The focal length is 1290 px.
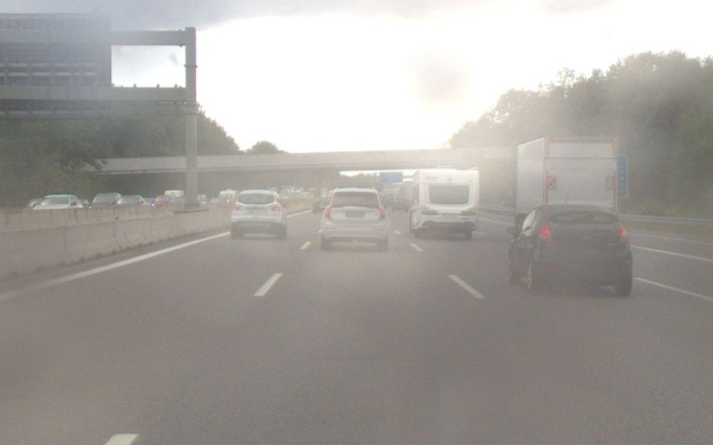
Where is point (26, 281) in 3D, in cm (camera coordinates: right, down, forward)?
(-585, 100, 2292)

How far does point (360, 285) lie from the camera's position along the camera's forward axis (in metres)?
22.6

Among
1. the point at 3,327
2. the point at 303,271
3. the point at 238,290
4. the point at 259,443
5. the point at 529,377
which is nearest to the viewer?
the point at 259,443

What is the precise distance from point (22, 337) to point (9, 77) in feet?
193

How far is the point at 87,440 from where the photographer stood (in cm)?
793

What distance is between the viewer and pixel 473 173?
4722cm

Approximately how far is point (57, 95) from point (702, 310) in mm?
55317

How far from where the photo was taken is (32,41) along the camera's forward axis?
68.9 m

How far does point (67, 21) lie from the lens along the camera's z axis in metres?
70.0

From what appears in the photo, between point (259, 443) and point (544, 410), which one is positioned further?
point (544, 410)

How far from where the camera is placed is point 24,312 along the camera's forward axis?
659 inches

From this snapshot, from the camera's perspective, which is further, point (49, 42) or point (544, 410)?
point (49, 42)

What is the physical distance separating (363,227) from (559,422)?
85.7 feet

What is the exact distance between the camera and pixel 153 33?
68841 mm

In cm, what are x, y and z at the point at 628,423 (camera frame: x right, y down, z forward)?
(189, 133, 893)

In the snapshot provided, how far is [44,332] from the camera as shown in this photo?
1454 cm

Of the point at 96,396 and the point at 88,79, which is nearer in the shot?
the point at 96,396

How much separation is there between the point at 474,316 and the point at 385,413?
25.6 ft

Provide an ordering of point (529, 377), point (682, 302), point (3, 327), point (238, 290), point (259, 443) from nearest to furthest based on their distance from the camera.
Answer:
1. point (259, 443)
2. point (529, 377)
3. point (3, 327)
4. point (682, 302)
5. point (238, 290)

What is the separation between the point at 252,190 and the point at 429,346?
3087 centimetres

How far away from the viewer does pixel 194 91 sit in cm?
6892

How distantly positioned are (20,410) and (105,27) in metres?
64.0

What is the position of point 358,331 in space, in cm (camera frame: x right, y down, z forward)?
(2, 120, 1489)
